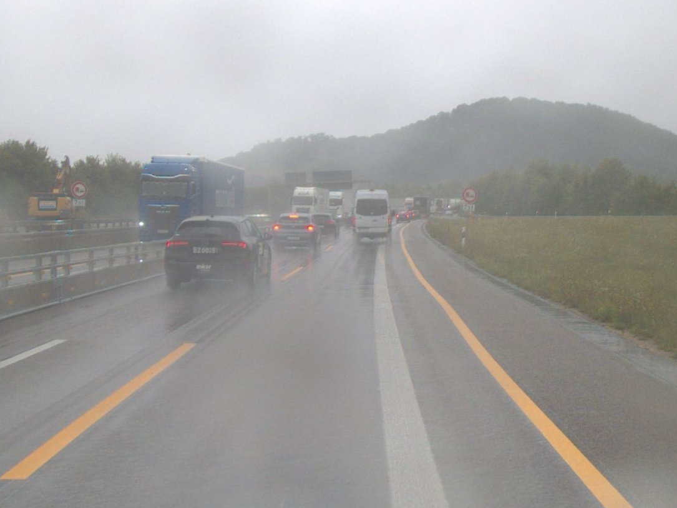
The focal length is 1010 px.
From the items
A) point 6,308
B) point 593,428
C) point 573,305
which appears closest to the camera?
point 593,428

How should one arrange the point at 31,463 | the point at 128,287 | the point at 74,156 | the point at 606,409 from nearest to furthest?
the point at 31,463, the point at 606,409, the point at 128,287, the point at 74,156

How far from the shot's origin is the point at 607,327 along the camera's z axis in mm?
14548

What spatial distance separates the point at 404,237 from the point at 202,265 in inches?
1176

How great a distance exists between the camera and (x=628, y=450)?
21.8 feet

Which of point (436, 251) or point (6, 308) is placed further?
point (436, 251)

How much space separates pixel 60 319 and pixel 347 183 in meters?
32.2

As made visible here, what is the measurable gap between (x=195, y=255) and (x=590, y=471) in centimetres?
1365

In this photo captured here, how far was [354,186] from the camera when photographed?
158 ft

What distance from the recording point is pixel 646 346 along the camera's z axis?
495 inches

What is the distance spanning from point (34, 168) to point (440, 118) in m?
19.0

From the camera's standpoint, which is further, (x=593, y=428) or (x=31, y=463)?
(x=593, y=428)

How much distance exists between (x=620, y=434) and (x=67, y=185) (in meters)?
43.3

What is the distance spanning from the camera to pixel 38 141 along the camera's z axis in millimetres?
47283

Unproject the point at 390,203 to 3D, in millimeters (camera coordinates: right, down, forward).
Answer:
(2519, -2285, 48056)

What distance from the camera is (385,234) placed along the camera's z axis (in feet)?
164

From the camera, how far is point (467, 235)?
4468 centimetres

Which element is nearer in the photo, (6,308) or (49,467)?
(49,467)

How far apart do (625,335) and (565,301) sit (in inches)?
208

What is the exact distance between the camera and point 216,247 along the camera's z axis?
746 inches

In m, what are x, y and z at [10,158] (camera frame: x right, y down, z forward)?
(-15.04, -4.20, 46.88)

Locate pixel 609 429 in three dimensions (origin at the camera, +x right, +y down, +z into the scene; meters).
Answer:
(1.95, 1.20, 7.22)

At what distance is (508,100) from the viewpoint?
155 ft
